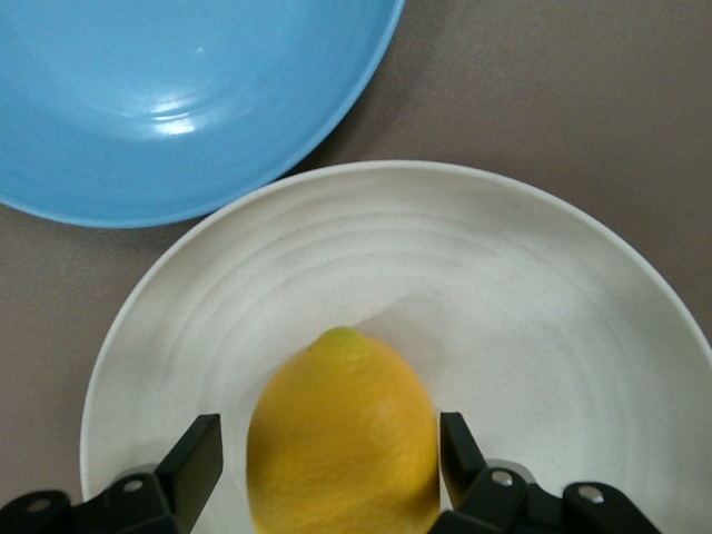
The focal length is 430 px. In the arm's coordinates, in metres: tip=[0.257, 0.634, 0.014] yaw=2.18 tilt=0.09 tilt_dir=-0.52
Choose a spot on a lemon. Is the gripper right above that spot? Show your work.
Lemon: at (342, 439)
Going straight down, the gripper lands at: (330, 425)
Gap right in the image ≈ 0.009 m
Gap up in the image ≈ 0.017 m (as if seen from straight overhead; perspective puts the point's pixel below the landing spot)
Image right, in the arm's axes = (cos(yaw), sin(yaw)) = (cos(2.18), sin(2.18)) = (-0.572, 0.820)
Image up, in the arm's axes = (-sin(yaw), cos(yaw)) = (-0.820, -0.572)
Move = gap right × image right + gap up × image up = 0.009 × (-0.572, 0.820) + 0.017 × (-0.820, -0.572) = (-0.019, -0.002) m
New position = tip + move = (0.257, 0.634) + (-0.019, -0.002) = (0.238, 0.632) m
Distance to move = √((-0.019)² + (-0.002)²) = 0.019 m
Lined up (within 0.02 m)? 0.019 < 0.02, so yes
